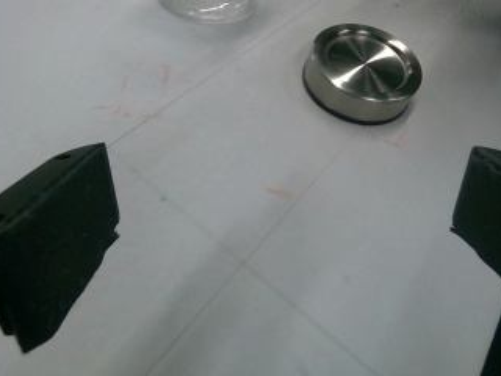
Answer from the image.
Operator: open gripper how much for the lid?
Robot: ~69 millimetres
Operator: Say the depth of the lid.
Robot: ~212 millimetres
